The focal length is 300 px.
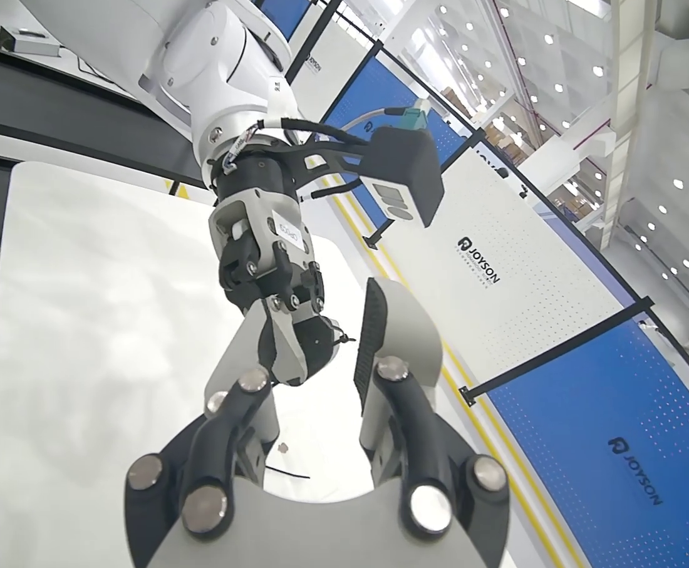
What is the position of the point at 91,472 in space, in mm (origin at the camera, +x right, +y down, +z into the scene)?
(-198, 148, 223)

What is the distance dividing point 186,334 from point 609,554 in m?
2.48

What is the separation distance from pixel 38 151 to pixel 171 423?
3.811 feet

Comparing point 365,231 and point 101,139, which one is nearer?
point 101,139

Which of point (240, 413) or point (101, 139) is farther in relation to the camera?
point (101, 139)

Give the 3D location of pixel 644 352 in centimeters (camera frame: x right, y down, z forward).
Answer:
(135.9, 31.3, 133.4)

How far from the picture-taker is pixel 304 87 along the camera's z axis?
1930 millimetres

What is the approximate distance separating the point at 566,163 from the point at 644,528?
3975mm

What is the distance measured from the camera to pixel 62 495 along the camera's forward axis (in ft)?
0.67

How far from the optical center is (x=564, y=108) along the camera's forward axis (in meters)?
4.60

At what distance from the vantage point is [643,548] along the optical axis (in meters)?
1.44

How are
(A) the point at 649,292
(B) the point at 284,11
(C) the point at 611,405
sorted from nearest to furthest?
(C) the point at 611,405 < (B) the point at 284,11 < (A) the point at 649,292

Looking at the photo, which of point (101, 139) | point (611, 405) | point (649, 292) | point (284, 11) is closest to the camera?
point (101, 139)

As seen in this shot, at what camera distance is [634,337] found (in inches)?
53.40

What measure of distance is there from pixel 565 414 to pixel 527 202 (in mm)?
1084

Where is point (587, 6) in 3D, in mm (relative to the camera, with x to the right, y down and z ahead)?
(2745, -3110, 3068)

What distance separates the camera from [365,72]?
1740 millimetres

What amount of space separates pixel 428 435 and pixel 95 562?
28.5 cm

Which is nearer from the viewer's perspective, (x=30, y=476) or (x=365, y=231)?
(x=30, y=476)

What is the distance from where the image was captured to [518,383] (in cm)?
161.3

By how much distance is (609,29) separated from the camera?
303.7cm

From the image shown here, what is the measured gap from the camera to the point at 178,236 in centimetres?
42.2

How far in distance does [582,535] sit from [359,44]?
3080mm
